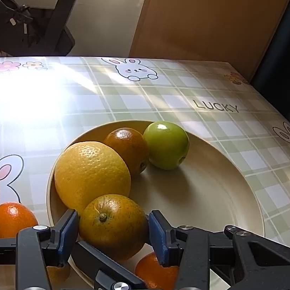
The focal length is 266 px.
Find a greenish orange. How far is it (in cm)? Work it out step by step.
Pixel: (113, 226)
Opposite edges: (86, 205), (144, 244)
Apparent span = √((144 − 86)² + (244 − 205)²) = 70 px
True span ≈ 3.8 cm
Distance = focal length × true span ÷ apparent span = 266 × 3.8 ÷ 70 = 14.4 cm
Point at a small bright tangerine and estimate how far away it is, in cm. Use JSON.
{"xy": [12, 219], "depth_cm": 16.0}
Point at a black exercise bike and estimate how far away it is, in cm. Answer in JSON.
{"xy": [4, 7], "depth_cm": 65.0}
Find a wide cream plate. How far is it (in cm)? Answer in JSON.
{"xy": [217, 197], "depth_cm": 24.2}
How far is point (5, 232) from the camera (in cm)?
15.5
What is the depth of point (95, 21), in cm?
116.3
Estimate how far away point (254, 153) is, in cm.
31.6
